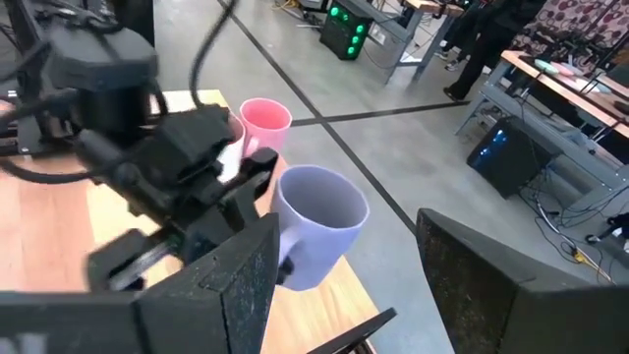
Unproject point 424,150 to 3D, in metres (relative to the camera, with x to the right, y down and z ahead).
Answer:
(1.015, -0.243, 2.916)

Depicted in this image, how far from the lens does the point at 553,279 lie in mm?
63

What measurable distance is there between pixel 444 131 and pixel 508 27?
3.912 ft

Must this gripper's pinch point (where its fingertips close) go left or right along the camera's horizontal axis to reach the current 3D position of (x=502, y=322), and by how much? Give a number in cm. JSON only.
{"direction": "right", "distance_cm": 2.7}

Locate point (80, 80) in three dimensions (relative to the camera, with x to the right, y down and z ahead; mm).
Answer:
(-156, -65, 213)

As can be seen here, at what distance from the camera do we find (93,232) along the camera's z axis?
0.565 metres

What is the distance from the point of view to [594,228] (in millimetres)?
2748

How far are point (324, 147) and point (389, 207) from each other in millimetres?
707

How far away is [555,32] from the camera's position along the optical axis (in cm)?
284.7

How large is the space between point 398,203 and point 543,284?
230.9 centimetres

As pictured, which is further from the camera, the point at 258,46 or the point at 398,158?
the point at 258,46

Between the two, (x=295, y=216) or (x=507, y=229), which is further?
(x=507, y=229)

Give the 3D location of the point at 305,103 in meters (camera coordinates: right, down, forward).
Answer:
(-0.068, -0.675, 2.936)

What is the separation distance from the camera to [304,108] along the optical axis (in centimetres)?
287.7

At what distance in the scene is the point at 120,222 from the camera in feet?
1.945

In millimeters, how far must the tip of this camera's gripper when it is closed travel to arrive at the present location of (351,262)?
1754

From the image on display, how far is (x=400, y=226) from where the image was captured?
2.115 meters

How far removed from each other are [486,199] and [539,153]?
0.522 meters

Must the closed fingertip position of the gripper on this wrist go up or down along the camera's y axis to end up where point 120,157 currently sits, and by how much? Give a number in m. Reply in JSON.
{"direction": "up", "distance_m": 0.034}

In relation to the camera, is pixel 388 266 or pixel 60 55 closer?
pixel 60 55

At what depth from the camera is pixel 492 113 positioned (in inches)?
125.98

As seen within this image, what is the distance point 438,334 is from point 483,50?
10.297 feet

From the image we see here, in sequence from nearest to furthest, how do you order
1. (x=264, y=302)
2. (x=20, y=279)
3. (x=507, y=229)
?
(x=264, y=302) → (x=20, y=279) → (x=507, y=229)

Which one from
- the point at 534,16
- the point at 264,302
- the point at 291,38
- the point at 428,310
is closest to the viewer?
the point at 264,302

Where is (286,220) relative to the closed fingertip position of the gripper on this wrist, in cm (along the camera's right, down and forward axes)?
(-3.2, 1.7, 15.9)

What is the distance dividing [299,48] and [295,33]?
0.413 m

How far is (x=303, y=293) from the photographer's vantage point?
44.7cm
